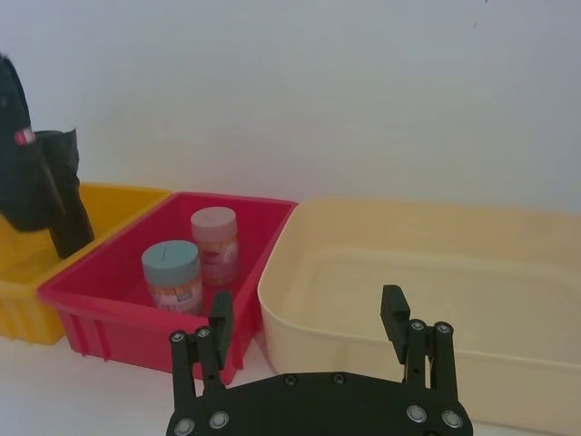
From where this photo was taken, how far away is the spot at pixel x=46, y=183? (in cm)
34.1 centimeters.

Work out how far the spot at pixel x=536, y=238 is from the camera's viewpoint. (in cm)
39.2 centimeters.

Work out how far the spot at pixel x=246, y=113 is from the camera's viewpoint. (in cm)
46.6 centimeters.

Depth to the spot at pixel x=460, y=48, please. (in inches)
14.4 inches.

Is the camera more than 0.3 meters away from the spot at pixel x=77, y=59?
Yes.

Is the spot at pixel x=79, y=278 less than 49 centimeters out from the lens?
Yes.

